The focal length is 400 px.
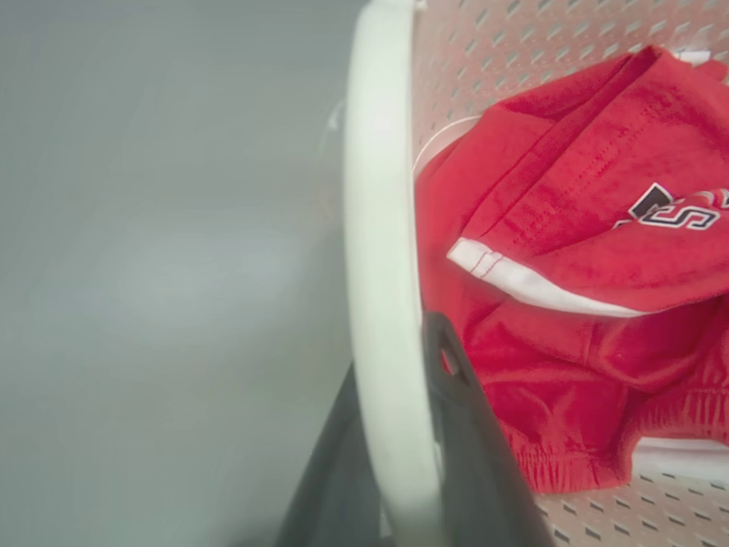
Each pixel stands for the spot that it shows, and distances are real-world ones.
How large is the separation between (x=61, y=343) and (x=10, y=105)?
0.587 feet

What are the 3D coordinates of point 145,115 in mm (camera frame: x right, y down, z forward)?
(-160, -116, 323)

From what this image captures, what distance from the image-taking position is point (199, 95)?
1.063 feet

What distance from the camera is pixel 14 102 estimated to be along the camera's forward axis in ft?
1.062

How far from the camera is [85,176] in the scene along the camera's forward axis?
0.325 metres

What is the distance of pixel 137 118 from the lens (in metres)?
0.324

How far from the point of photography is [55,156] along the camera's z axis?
1.062 feet

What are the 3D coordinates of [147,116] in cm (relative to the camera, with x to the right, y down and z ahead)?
(-15.9, -11.6, 32.4)

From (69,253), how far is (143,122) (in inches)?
4.41

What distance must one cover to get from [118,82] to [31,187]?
0.101 m

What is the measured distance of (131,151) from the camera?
325 millimetres

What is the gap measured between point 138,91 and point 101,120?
0.034 meters

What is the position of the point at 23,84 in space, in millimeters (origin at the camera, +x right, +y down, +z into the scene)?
(-248, -138, 323)

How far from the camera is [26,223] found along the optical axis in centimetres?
32.6

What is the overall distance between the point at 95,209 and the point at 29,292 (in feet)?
0.261

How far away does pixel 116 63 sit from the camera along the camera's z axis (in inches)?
12.65

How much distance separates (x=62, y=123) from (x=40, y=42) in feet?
0.203

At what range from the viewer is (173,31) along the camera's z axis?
32.1 centimetres
